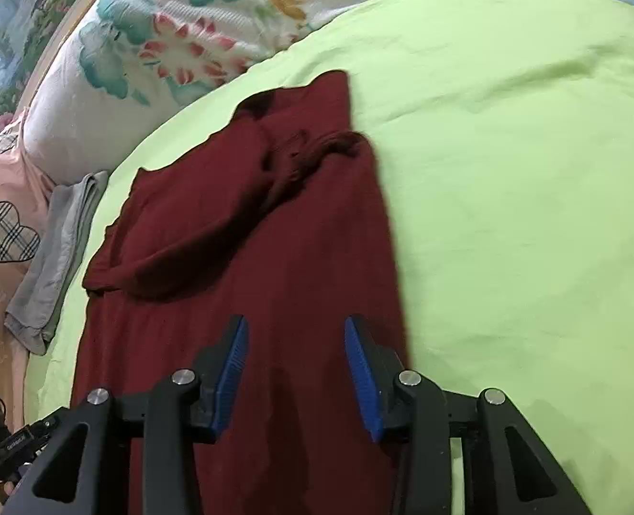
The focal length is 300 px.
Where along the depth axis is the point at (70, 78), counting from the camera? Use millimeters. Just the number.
410
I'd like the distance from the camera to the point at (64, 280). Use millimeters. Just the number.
494
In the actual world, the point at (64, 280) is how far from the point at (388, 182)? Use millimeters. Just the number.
704
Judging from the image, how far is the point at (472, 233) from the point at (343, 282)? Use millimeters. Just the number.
71
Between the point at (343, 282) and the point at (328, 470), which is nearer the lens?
point at (328, 470)
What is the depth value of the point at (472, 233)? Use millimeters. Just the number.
134
